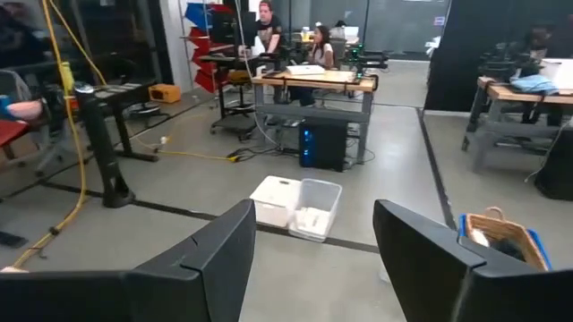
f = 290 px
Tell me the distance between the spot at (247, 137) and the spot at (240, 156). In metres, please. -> approx. 0.535 metres
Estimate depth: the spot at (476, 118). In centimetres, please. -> approx. 357.9 centimetres
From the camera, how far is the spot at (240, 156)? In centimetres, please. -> approx. 354.7 centimetres
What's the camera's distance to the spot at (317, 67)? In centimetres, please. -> approx. 376.7 centimetres
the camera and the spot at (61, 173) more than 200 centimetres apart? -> yes
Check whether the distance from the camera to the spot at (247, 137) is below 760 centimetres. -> yes
